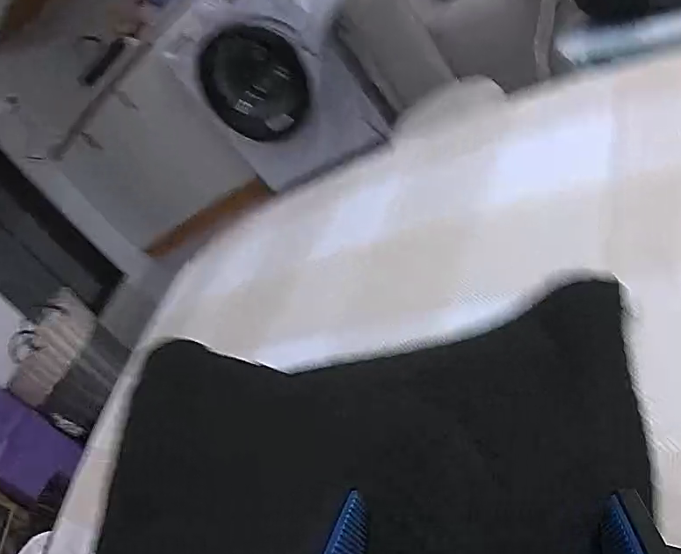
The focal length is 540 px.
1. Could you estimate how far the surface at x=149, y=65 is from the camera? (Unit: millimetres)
2298
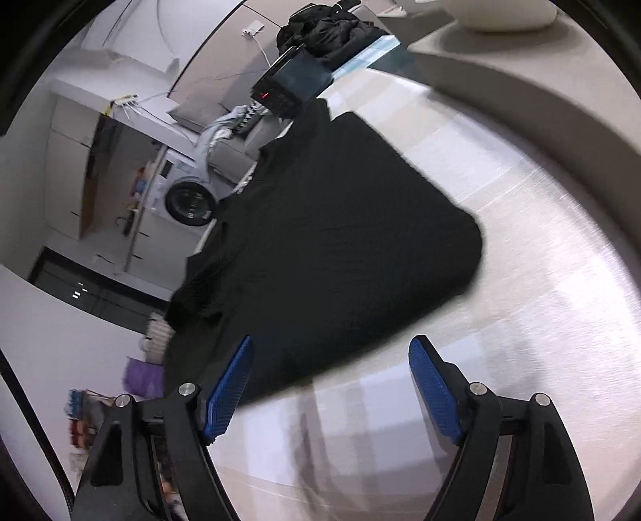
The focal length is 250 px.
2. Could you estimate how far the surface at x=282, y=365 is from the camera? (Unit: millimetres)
187
